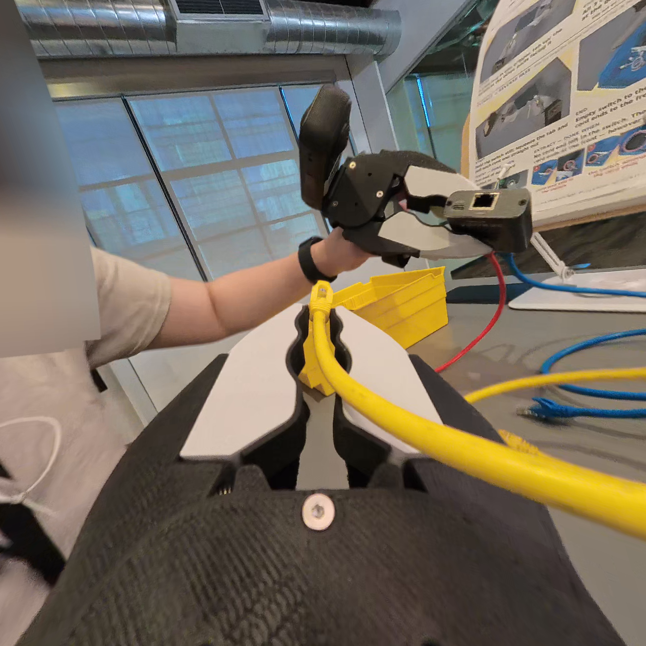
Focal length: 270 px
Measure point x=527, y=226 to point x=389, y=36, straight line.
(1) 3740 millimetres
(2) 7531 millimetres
1
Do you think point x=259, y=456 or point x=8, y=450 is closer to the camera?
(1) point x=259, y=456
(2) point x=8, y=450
1
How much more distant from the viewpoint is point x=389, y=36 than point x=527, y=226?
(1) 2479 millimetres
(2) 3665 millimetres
1
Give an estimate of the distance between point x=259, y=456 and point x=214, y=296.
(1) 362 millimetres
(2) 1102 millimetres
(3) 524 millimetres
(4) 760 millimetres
1
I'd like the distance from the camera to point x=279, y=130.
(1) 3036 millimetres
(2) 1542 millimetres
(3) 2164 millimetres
1
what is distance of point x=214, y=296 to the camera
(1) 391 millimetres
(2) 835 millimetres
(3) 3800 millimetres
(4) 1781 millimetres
1
